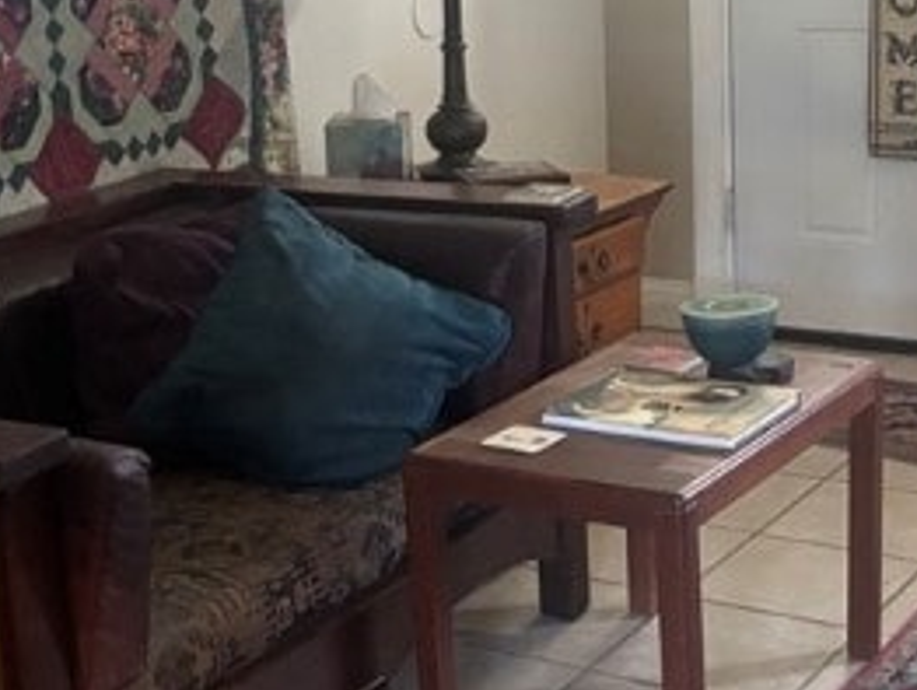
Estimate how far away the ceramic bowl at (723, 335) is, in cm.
299.4
